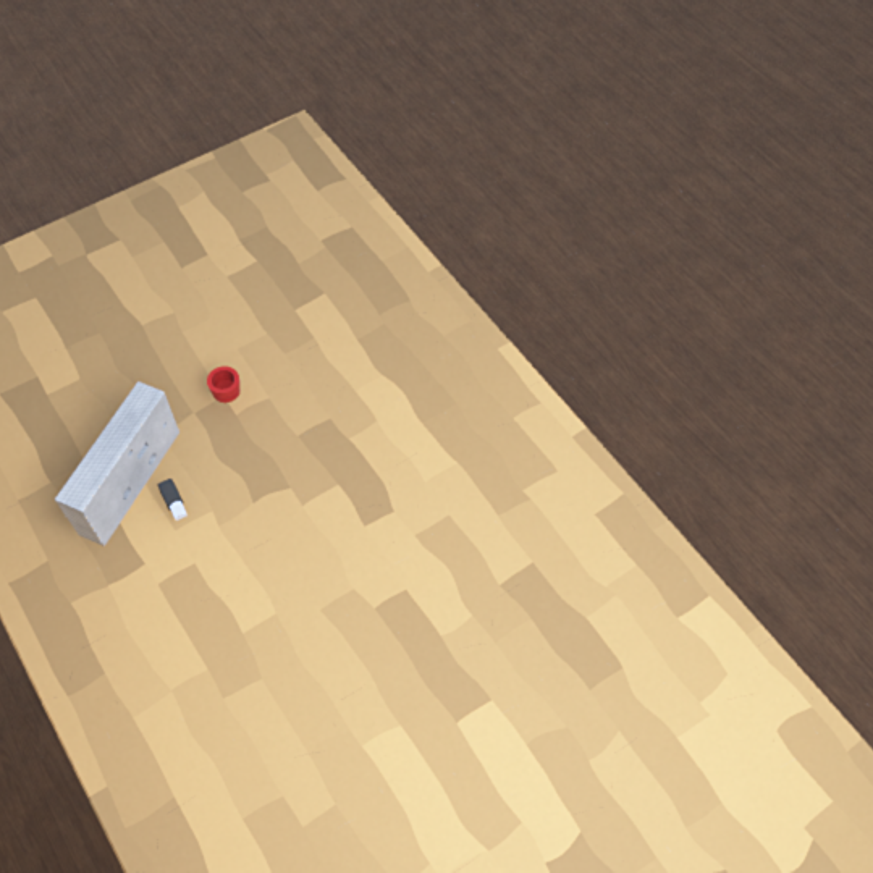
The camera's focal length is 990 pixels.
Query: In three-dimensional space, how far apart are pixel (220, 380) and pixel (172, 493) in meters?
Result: 0.142 m
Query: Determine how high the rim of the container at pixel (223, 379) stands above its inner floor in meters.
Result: 0.017 m
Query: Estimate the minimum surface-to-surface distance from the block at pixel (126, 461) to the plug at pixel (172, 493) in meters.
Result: 0.016 m
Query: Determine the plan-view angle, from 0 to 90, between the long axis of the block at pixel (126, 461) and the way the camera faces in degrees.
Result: 21 deg
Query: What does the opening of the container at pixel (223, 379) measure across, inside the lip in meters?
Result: 0.024 m
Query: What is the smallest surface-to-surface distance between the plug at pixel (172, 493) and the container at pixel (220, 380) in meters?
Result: 0.102 m
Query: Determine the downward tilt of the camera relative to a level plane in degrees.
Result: 59 deg
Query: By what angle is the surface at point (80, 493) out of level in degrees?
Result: 0 deg
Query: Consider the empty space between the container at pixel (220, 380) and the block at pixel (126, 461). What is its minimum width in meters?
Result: 0.050 m
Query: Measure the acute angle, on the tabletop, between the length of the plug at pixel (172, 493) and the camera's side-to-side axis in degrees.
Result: 60 deg
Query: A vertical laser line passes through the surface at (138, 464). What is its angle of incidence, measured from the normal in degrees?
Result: 89 deg
